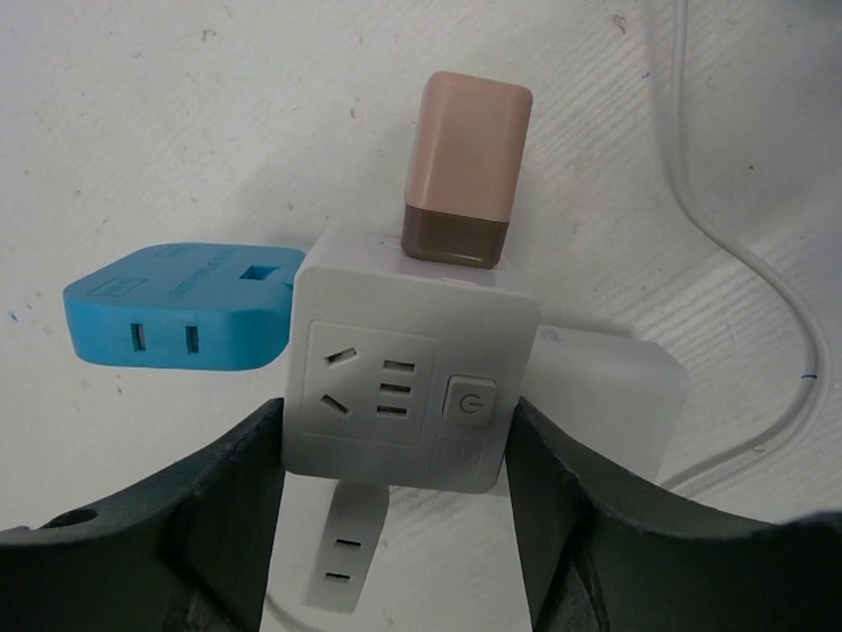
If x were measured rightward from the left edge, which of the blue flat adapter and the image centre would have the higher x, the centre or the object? the centre
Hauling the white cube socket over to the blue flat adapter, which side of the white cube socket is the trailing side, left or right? right
